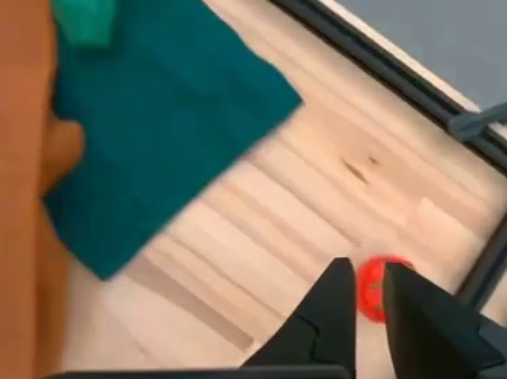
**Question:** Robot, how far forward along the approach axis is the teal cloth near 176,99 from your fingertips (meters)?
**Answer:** Around 0.290 meters to go.

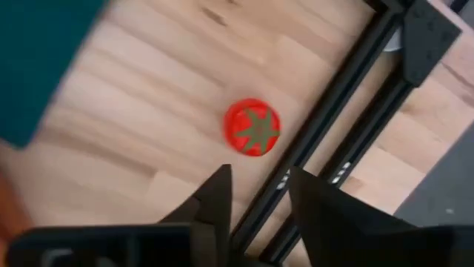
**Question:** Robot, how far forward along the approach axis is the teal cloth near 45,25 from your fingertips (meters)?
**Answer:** Around 0.127 meters to go.

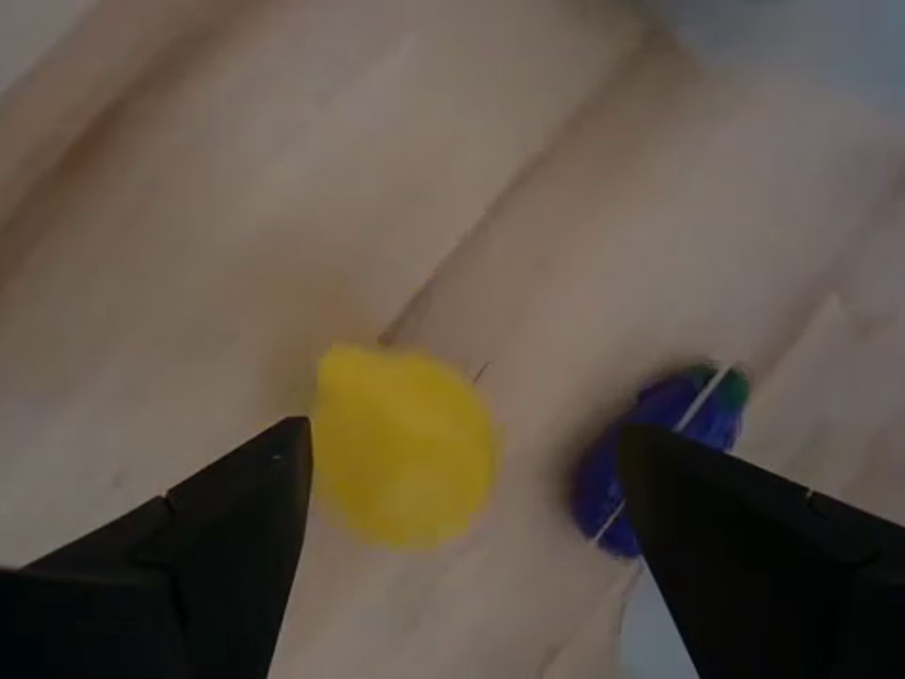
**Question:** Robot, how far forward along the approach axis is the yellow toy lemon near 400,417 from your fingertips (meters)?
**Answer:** Around 0.037 meters to go.

